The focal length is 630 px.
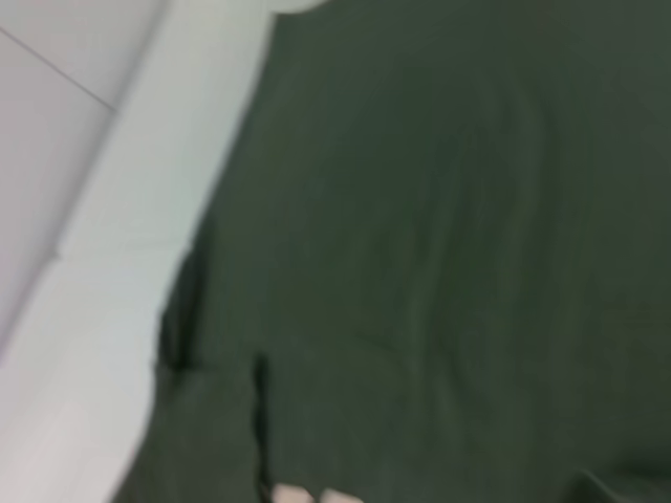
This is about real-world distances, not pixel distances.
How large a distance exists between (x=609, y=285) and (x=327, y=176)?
0.258 m

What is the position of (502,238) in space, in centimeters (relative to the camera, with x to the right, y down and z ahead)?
(9.6, -0.9, 37.9)

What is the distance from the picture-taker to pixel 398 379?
37.9cm

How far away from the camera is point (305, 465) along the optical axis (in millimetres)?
394

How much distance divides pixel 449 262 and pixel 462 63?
0.561 ft

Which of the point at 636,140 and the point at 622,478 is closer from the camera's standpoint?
the point at 622,478

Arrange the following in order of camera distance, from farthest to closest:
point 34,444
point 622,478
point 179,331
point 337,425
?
1. point 34,444
2. point 179,331
3. point 337,425
4. point 622,478

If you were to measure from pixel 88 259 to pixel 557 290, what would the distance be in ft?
1.883

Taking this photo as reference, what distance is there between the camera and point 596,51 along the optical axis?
0.402m

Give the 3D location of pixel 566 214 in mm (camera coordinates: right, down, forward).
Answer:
(126, -22, 359)

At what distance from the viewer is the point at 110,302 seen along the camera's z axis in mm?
662

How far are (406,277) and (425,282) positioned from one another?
16 millimetres

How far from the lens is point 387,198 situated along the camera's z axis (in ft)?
1.513

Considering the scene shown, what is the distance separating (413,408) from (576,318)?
4.06 inches

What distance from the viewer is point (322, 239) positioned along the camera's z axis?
1.599 feet

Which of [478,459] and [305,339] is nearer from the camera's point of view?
[478,459]

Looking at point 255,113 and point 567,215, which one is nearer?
point 567,215

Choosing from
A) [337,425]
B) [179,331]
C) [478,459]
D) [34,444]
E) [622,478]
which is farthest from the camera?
[34,444]

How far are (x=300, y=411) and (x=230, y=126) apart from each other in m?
0.365

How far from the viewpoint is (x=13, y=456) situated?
0.640m

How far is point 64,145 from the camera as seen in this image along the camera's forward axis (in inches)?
33.63

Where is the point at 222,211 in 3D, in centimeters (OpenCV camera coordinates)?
(-11.2, -4.0, 59.7)

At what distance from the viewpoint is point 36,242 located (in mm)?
821
